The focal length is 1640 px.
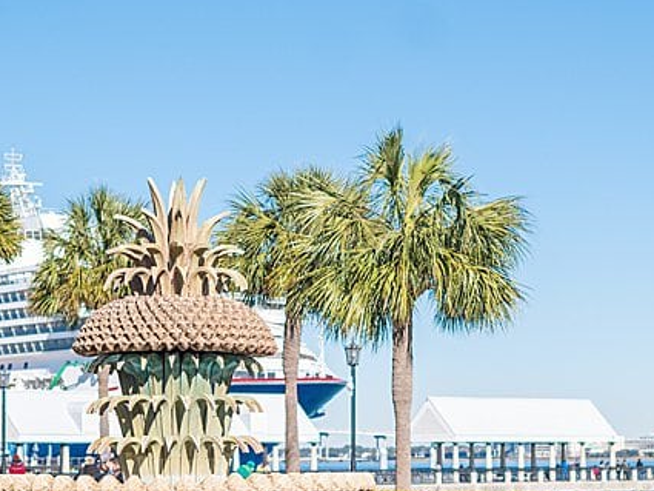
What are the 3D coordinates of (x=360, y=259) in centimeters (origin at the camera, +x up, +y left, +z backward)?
(-22, -53, -2570)

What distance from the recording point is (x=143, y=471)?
14.4 metres

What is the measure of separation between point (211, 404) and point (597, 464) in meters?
58.2

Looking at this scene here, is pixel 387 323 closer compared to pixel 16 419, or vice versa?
pixel 387 323

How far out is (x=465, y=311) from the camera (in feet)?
82.7

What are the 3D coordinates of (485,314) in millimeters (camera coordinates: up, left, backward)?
(-1064, -2430, -25134)

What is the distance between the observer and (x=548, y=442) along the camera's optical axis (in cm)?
6455

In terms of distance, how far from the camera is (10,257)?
41.1 metres

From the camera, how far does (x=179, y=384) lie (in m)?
14.3

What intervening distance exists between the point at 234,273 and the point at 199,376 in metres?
1.24

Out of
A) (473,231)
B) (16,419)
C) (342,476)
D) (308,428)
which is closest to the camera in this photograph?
(342,476)

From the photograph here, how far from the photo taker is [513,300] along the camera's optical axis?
995 inches

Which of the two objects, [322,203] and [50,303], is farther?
[50,303]

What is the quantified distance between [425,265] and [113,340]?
11892mm

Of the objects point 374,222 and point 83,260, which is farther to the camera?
point 83,260

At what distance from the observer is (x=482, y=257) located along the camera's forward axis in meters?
25.8

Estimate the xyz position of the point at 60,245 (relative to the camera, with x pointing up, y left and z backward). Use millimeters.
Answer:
(-3, 6414, -39493)

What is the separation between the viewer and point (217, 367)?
1443 centimetres

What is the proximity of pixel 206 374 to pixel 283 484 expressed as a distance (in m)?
1.62

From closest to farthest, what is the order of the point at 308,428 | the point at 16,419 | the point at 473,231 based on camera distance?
the point at 473,231, the point at 16,419, the point at 308,428

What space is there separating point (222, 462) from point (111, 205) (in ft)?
77.3

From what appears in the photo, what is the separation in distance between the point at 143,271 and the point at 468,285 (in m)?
11.3

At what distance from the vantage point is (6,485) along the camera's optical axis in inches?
526
